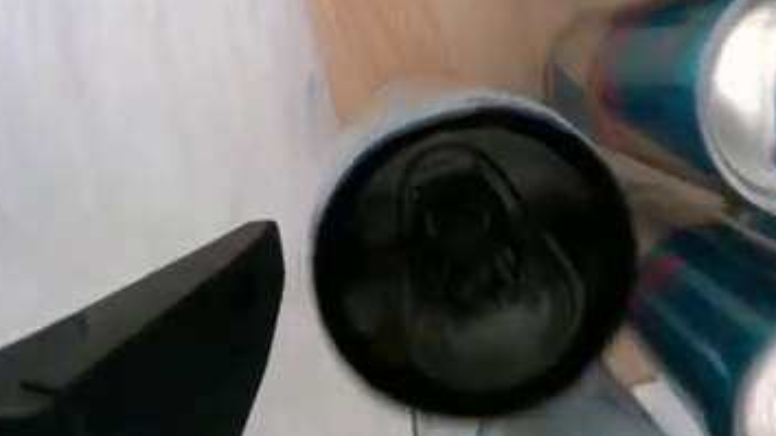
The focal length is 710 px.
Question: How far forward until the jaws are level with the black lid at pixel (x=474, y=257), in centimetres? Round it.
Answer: 1 cm

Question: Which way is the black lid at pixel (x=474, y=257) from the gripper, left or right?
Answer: left

